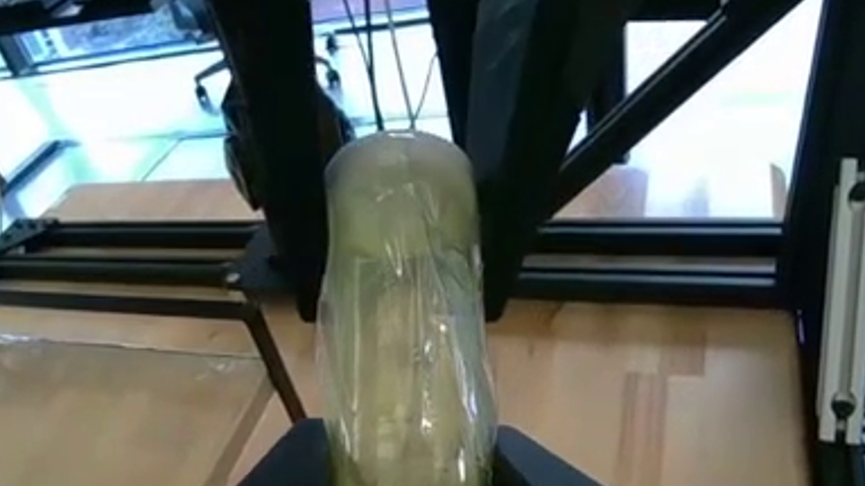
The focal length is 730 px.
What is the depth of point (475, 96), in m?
0.134
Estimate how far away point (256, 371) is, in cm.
32.8
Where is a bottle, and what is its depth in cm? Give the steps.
Pixel: (403, 322)
Opposite edges: (318, 353), (483, 343)
Size in the image = sqrt((483 - 318)**2 + (353 - 343)**2) = 165 px
Actual size ~ 2.5 cm
Distance from the camera = focal length * actual size / size in the image = 730 * 2.5 / 165 = 11.1 cm
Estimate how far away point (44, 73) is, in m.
4.156
